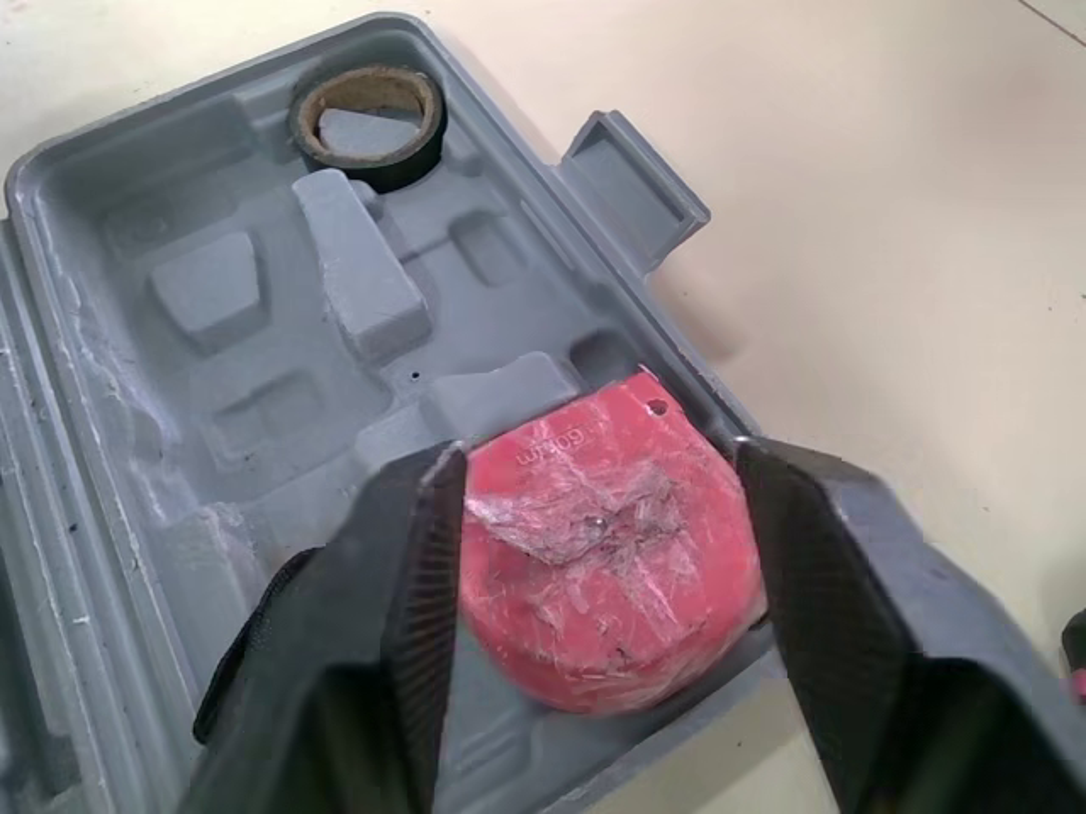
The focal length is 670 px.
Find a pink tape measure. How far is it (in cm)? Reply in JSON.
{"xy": [603, 585], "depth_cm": 11.5}
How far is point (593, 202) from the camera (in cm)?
15.9
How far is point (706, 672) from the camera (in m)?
0.118
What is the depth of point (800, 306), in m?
0.165
